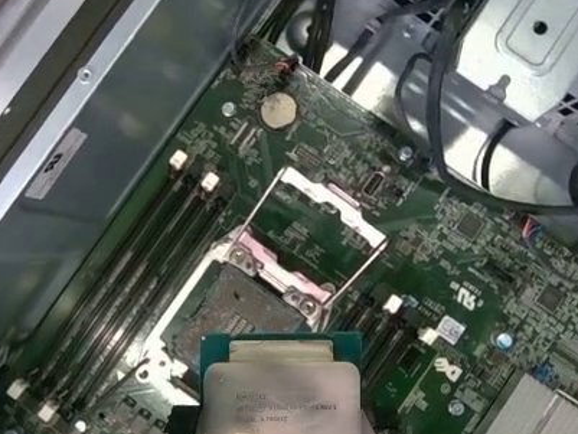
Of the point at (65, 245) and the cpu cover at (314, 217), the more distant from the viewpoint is the cpu cover at (314, 217).
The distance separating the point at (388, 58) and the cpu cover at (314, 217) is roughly 10.5 cm.
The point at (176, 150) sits 31.6 cm from the camera.
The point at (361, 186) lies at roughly 32.0 cm from the camera.
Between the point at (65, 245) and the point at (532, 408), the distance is 25.2 cm.
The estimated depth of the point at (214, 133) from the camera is 31.7 cm.
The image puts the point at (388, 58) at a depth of 33.9 cm.
